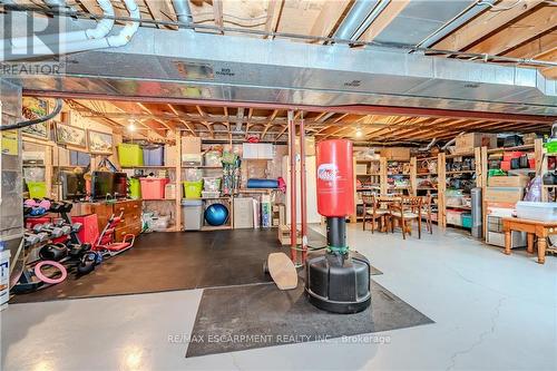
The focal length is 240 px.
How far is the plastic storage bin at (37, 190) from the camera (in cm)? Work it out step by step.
Opposite edges: (27, 189), (46, 189)
True size ≈ 29.9 cm
Size in the image = 46 - 27 = 19 px
Distance from the camera = focal length × true size / size in the image = 240 × 29.9 / 19 = 377.7 cm
